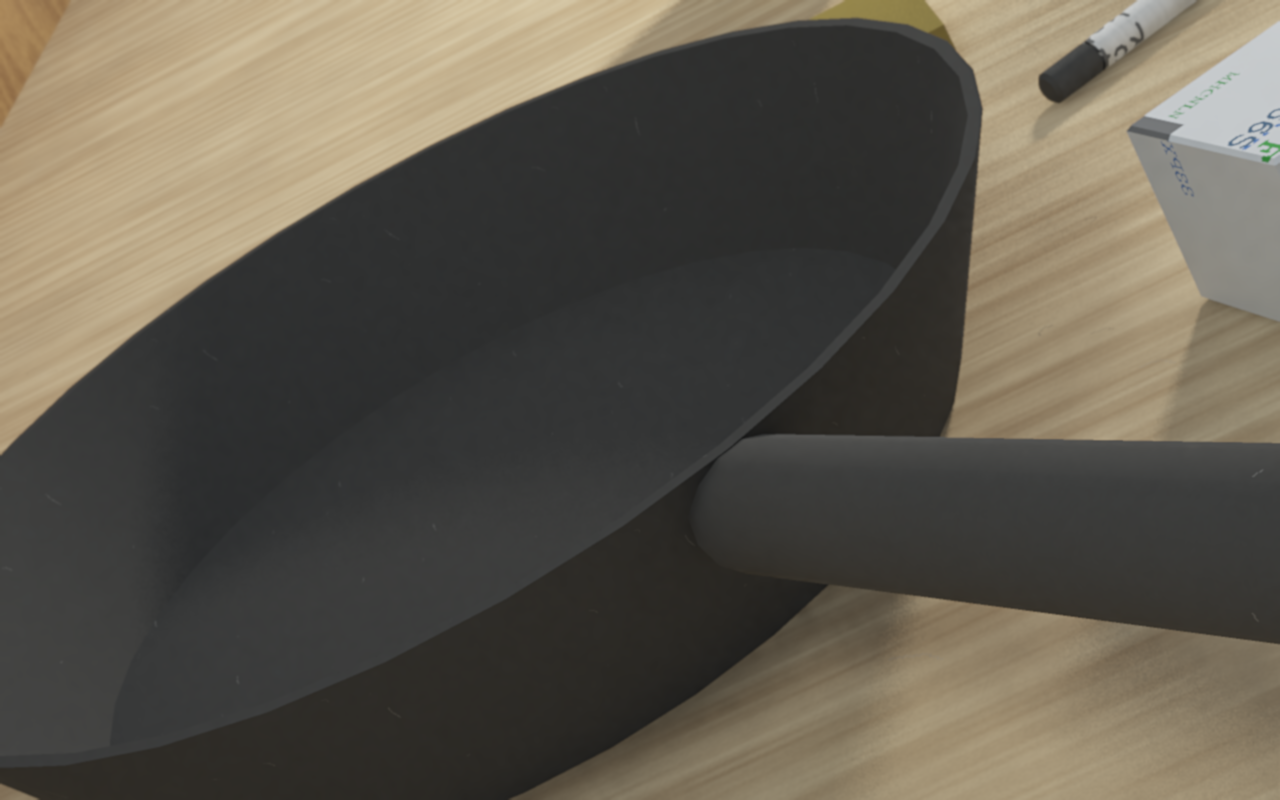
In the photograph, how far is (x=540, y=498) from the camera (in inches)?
20.36

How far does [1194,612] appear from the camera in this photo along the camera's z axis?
284 mm

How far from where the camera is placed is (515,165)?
60.3 centimetres

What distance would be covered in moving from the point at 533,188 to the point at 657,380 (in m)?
0.08

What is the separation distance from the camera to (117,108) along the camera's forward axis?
102.1cm

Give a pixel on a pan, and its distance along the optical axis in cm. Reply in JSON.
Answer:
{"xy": [541, 414], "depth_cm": 55.3}

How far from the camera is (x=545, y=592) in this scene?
39.5cm

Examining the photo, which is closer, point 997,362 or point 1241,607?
point 1241,607

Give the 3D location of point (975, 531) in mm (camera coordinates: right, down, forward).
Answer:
(42, 16, 322)

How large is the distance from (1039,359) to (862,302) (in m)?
0.06

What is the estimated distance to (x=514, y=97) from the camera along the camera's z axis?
30.47 inches

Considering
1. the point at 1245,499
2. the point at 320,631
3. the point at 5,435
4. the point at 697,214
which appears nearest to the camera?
the point at 1245,499

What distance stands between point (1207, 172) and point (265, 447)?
0.25 meters

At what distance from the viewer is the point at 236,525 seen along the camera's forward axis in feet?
1.91

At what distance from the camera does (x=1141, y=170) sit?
522 mm

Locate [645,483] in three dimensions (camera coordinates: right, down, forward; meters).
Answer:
(0.001, 0.016, 0.500)

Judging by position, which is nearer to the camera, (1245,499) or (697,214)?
(1245,499)

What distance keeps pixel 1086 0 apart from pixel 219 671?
26.1cm
